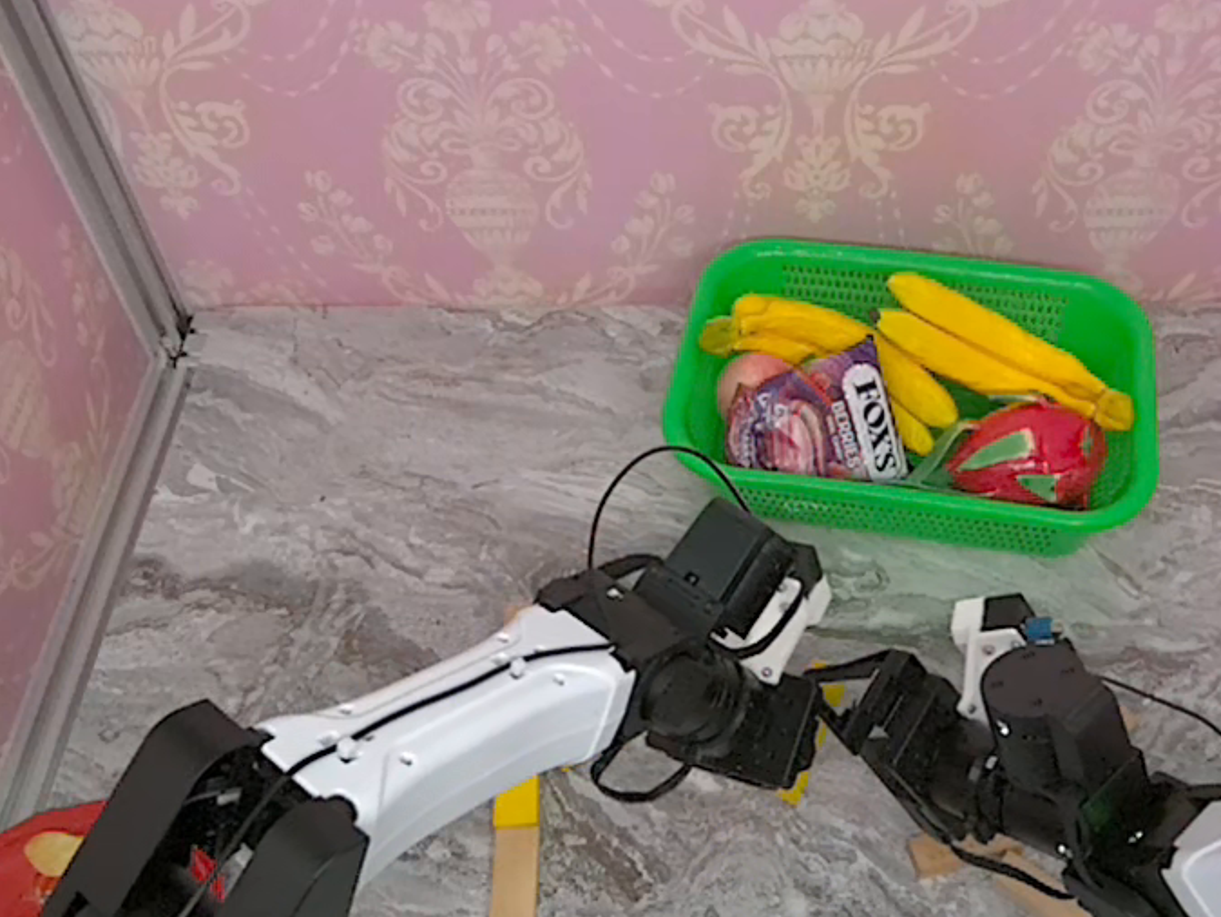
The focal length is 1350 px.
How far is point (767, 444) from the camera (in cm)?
105.6
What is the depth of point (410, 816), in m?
0.522
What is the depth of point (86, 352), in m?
1.141
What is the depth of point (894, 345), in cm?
109.0
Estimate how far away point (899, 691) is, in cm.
80.7
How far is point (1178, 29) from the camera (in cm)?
103.0
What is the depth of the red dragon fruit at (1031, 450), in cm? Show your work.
Physical size ≈ 11.5 cm
Edge pixels: (957, 435), (1105, 466)
Apparent size = √((1105 − 957)² + (466 − 435)²) = 151 px
Distance = focal length × physical size ÷ apparent size = 1350 × 11.5 ÷ 151 = 102.8 cm
